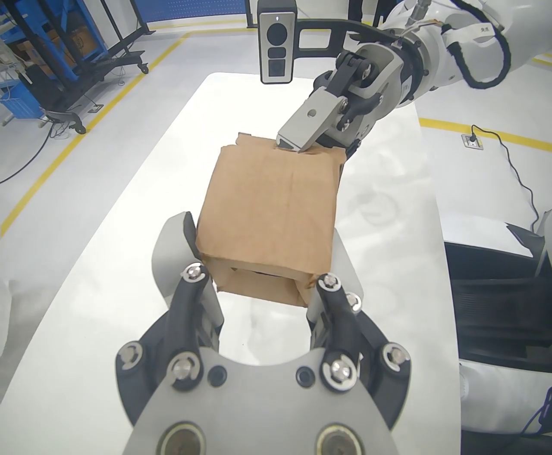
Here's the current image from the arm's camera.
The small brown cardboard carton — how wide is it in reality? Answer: 71 millimeters.
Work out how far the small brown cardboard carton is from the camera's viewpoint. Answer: 108 millimeters.
